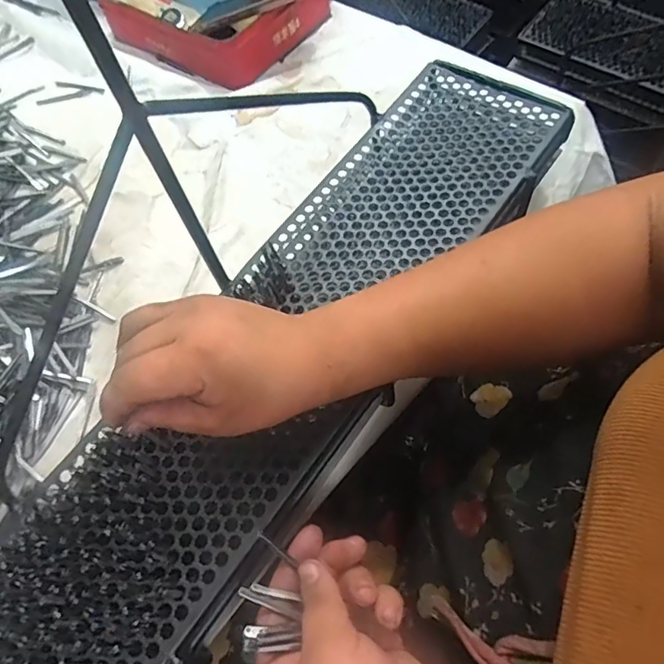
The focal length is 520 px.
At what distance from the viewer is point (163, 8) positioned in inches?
25.61

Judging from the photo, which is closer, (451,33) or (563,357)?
(563,357)

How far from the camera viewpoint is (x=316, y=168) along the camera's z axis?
0.560 meters

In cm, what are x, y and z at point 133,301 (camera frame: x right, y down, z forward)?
(-18.0, -2.7, 47.6)

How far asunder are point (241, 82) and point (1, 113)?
281 mm

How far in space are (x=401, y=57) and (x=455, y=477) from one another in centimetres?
49.4

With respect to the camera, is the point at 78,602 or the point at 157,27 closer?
the point at 78,602

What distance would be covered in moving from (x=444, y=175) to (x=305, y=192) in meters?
0.156

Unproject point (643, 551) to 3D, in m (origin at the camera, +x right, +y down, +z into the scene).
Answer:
(0.125, 0.088, 0.205)

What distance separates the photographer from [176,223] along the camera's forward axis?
51.6cm

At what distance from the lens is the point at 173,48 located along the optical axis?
2.083 ft

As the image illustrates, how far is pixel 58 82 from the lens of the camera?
651mm

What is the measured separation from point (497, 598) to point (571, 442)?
0.345 feet

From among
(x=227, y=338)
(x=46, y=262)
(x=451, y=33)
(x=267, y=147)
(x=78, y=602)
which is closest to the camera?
(x=227, y=338)

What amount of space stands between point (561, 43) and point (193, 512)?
2.901 feet

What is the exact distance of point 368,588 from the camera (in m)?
0.286

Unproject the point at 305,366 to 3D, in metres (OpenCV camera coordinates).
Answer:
(-0.014, 0.019, 0.286)

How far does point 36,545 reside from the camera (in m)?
0.321

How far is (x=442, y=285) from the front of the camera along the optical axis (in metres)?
0.301

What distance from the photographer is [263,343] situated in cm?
27.6

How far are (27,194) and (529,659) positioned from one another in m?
0.598

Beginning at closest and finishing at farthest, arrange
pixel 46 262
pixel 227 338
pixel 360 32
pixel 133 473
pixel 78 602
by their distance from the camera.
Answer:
1. pixel 227 338
2. pixel 78 602
3. pixel 133 473
4. pixel 46 262
5. pixel 360 32

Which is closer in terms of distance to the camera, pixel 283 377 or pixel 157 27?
pixel 283 377
